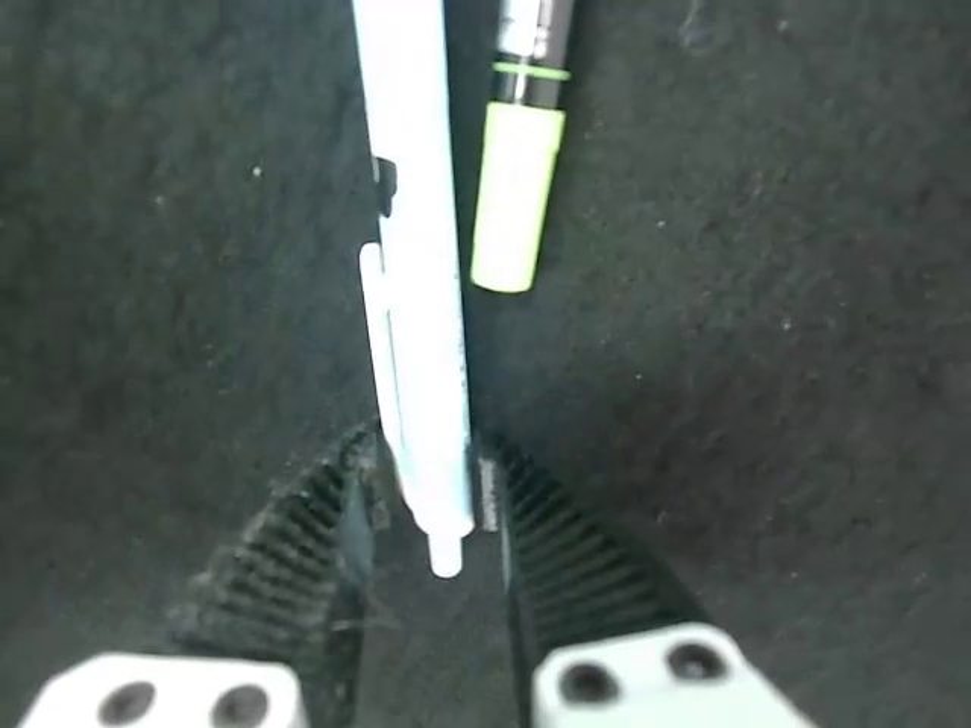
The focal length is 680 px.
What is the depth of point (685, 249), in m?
0.11
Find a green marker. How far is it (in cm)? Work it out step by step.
Position in the image: (524, 117)
Opposite edges: (484, 138), (557, 149)
Span in pixels = √((557 - 484)² + (149 - 138)²) = 74 px
Real span ≈ 1.0 cm
Depth = focal length · real span / span in pixels = 680 · 1.0 / 74 = 9.2 cm
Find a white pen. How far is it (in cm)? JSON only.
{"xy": [410, 272], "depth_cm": 9.8}
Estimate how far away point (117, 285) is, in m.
0.11
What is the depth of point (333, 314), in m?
0.11
